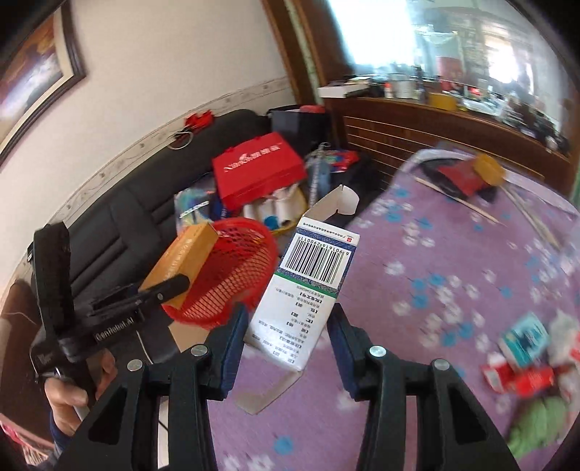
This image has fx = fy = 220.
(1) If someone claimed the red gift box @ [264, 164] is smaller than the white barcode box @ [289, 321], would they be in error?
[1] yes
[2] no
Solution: [1]
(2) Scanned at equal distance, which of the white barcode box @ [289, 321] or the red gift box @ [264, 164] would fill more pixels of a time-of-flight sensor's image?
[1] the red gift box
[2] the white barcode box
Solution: [1]
